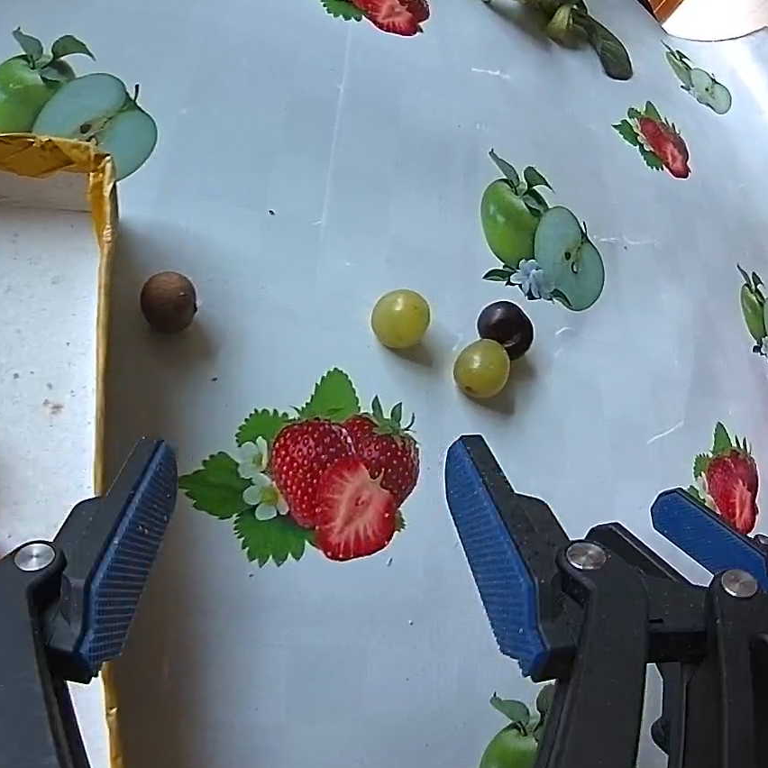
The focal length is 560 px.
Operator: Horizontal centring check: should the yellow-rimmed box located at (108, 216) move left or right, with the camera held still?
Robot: Right.
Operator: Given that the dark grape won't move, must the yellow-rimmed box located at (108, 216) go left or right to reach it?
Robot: Right.
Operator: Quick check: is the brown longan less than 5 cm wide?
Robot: Yes.
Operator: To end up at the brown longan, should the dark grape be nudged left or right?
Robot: Left.
